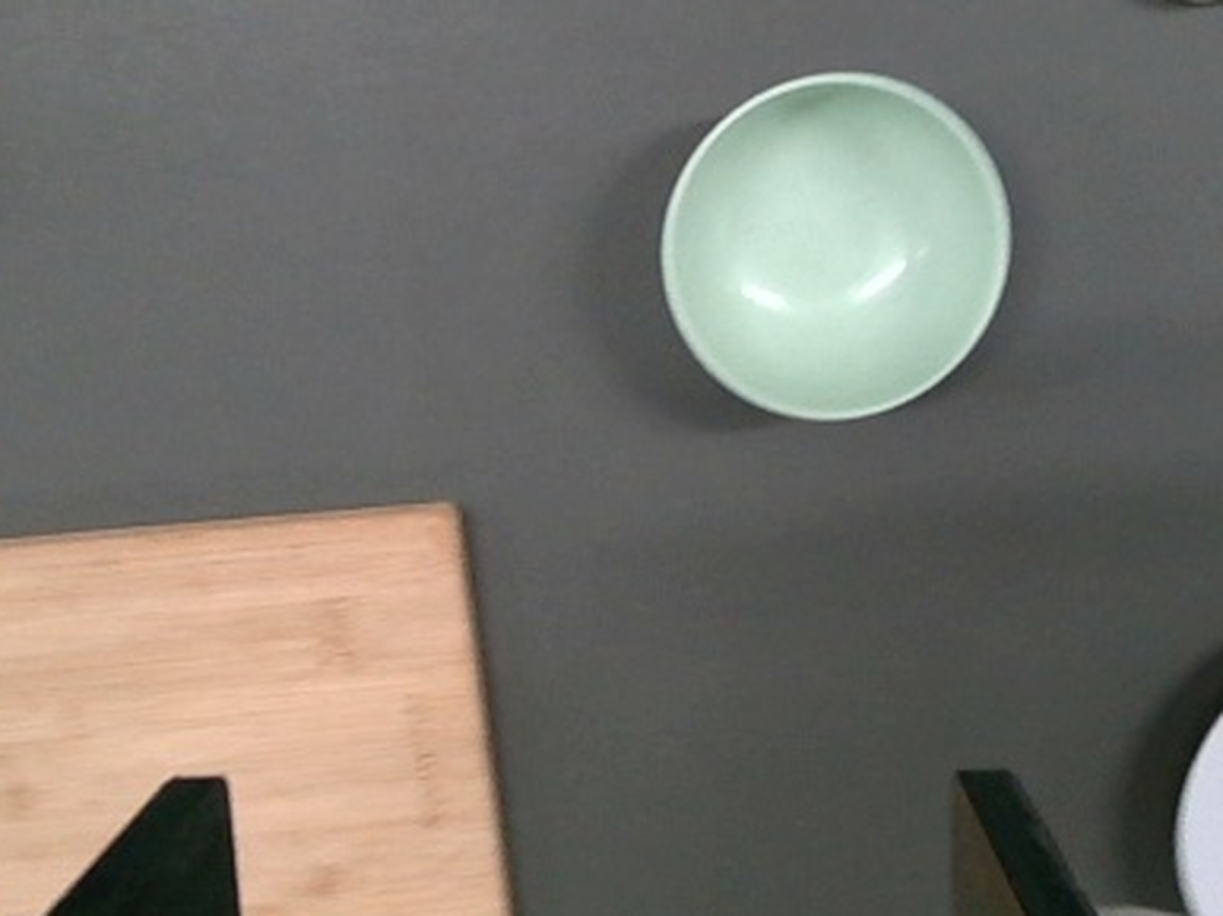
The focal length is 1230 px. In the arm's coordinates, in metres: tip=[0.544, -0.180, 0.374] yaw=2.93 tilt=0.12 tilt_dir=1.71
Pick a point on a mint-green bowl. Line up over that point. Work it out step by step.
Mint-green bowl: pixel (838, 217)
Spot straight below the gripper: (614, 355)
Offset right in the image ≈ 0.096 m
Offset up in the image ≈ 0.059 m
Image right, in the arm's axes = (cos(yaw), sin(yaw)) = (cos(2.93), sin(2.93)) = (-0.978, 0.210)
Image up, in the arm's axes = (-sin(yaw), cos(yaw)) = (-0.210, -0.978)
Move = offset right * image right + offset up * image up = 0.096 * (-0.978, 0.210) + 0.059 * (-0.210, -0.978) = (-0.106, -0.038) m
New position = tip + move = (0.544, -0.180) + (-0.106, -0.038) = (0.438, -0.218) m
Length of the move = sqrt((-0.106)^2 + (-0.038)^2) = 0.113 m
Lined up before moving (within 0.02 m)? 0.113 >= 0.02, so no
